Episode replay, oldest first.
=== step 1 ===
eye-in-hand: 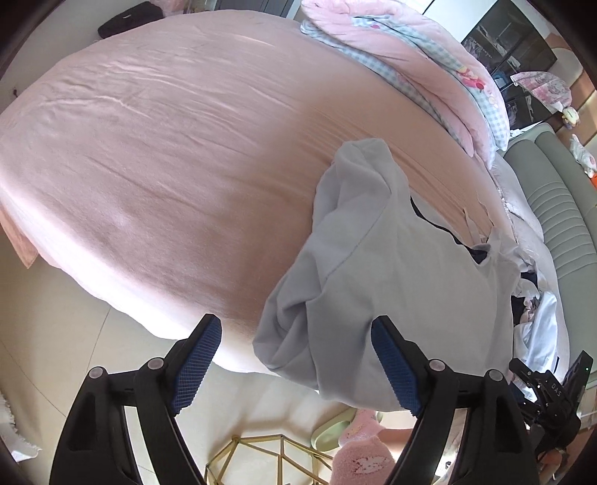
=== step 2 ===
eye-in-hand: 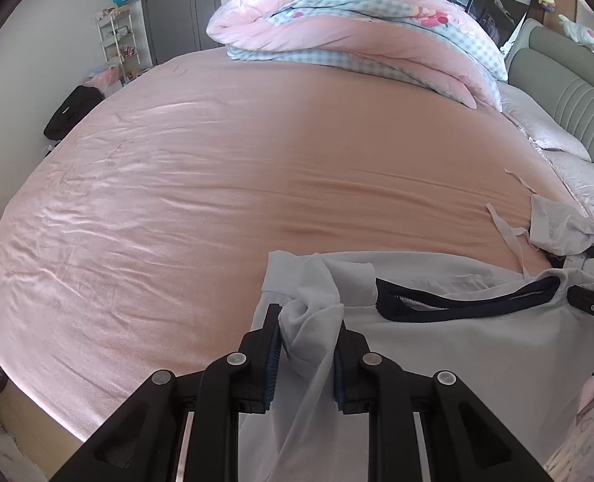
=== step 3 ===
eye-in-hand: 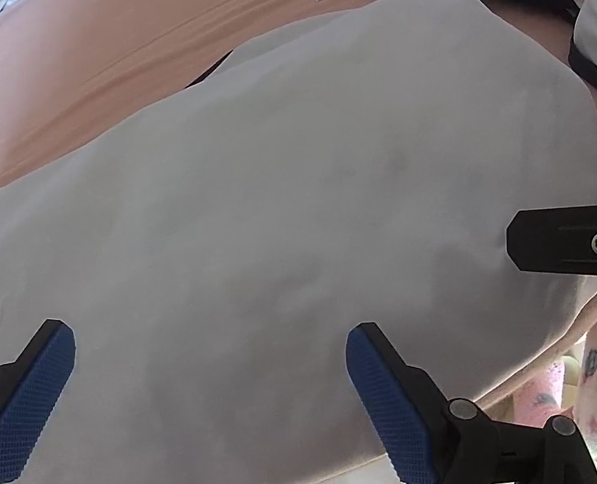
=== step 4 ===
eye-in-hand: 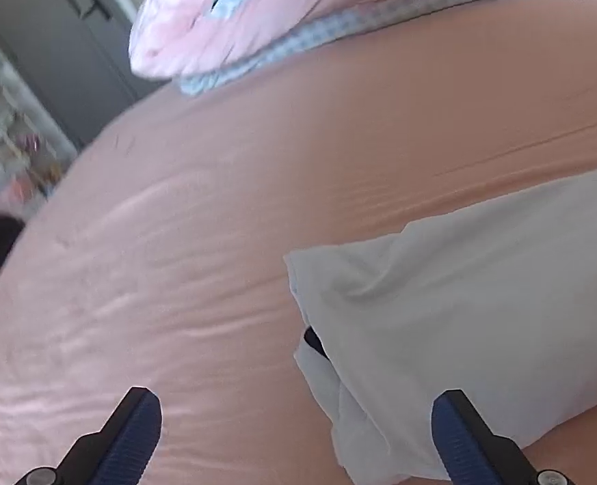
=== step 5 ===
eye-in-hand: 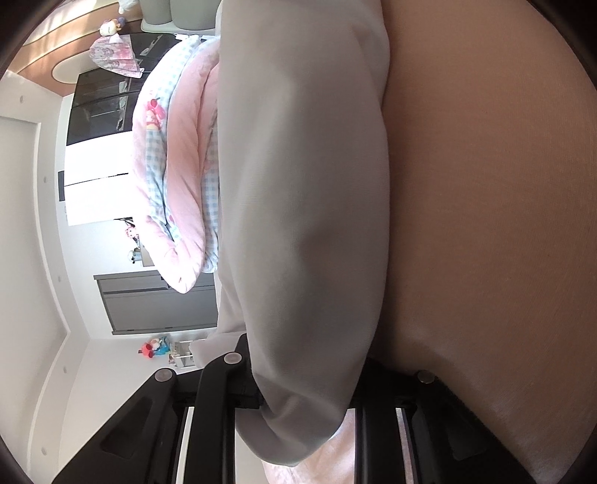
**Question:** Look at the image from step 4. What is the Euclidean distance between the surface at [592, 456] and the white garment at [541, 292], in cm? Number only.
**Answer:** 7.8

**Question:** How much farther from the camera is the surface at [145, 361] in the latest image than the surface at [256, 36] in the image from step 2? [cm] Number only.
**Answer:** 156.2

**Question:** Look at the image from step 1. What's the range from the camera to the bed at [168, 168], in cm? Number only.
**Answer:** 16.6

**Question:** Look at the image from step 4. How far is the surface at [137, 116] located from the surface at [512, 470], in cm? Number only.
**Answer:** 124.0

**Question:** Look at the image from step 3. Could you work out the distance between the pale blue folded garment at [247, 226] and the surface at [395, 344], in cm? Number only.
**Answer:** 7.1

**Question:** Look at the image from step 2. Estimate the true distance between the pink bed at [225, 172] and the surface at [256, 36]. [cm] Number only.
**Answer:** 53.5

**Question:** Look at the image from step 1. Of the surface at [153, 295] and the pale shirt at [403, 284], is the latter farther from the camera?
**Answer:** Yes

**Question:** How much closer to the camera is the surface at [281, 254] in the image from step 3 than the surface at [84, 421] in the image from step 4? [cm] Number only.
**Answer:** 14.8

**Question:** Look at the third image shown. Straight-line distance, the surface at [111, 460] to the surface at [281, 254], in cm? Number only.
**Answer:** 10.6

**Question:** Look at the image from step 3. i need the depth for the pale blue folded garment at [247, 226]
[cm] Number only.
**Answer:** 15.5

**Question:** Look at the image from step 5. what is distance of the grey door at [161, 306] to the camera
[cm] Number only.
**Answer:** 244.1

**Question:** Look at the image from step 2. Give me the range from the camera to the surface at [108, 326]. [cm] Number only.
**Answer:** 17.3

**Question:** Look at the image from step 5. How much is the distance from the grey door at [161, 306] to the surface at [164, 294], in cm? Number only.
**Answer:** 16.9

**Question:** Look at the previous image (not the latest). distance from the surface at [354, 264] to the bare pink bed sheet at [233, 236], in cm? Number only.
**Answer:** 21.8

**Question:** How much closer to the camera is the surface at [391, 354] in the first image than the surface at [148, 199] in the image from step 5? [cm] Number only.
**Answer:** 58.4

